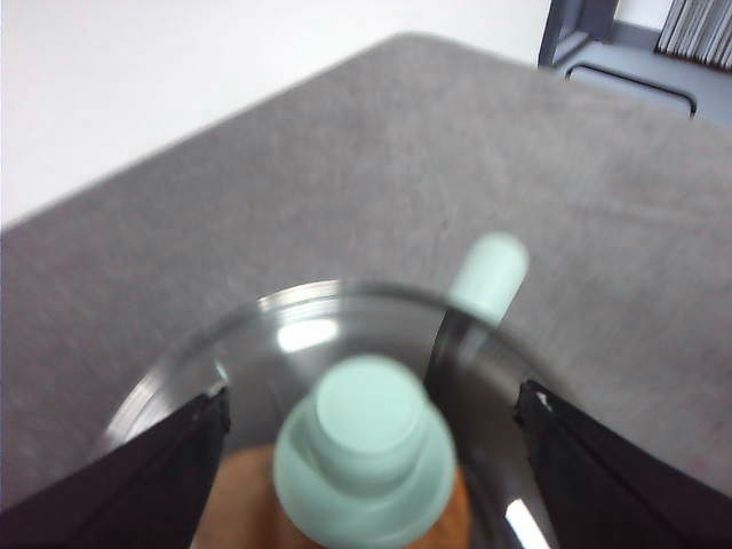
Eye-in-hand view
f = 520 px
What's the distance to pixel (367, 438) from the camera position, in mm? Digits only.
121

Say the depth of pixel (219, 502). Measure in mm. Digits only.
158

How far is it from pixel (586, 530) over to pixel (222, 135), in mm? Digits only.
536

